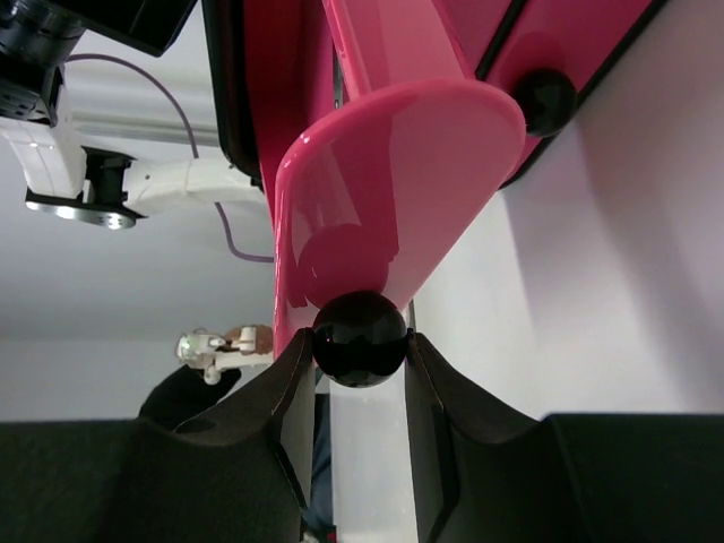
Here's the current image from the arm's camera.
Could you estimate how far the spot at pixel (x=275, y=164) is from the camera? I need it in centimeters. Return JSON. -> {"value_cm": 25.4}
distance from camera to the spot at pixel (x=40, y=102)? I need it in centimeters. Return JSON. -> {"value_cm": 37.1}
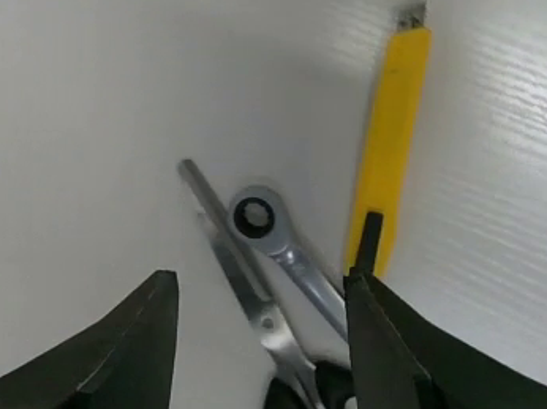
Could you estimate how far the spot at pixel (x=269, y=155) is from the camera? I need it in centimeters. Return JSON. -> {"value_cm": 23.5}
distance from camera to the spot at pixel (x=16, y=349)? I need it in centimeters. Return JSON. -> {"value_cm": 28.6}
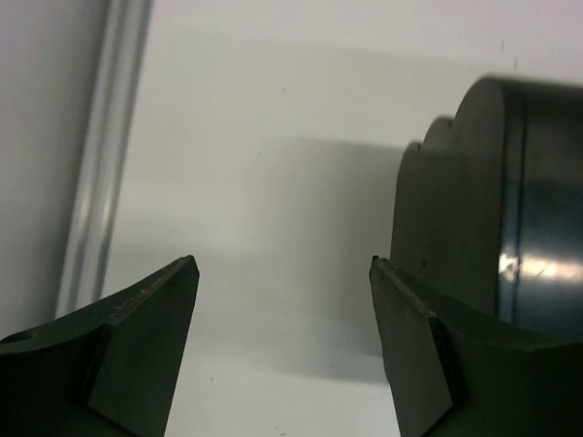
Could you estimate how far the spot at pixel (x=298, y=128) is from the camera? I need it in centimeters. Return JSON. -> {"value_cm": 34.3}
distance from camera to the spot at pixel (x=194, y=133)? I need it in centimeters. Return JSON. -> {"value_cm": 34.4}
